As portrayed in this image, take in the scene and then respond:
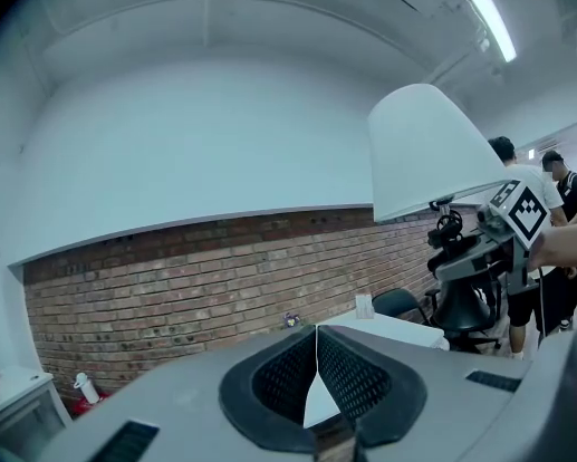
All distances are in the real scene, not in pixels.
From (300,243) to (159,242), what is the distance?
0.788 m

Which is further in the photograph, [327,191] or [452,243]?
[327,191]

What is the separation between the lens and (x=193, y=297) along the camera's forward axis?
2.581 feet

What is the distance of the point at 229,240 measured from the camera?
0.900m

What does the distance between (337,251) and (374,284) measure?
37.5 cm

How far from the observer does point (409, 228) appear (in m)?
1.261

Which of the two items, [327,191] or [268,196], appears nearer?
[268,196]

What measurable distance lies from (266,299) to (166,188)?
0.760 meters

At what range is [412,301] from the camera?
3.149 ft

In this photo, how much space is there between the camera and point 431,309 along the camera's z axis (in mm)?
1143

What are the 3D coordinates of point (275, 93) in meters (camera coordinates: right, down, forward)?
(-0.117, -0.961, 1.014)

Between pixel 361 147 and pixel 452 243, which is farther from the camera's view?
pixel 361 147

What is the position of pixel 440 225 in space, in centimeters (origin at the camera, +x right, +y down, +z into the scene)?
(23.6, -1.2, 20.3)

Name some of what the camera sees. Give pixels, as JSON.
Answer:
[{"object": "lamp shade", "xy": [428, 154]}]

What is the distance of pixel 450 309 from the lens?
0.182 metres

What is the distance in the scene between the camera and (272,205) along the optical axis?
33.74 inches

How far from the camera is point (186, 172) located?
0.782 m

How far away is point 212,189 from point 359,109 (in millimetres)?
1329
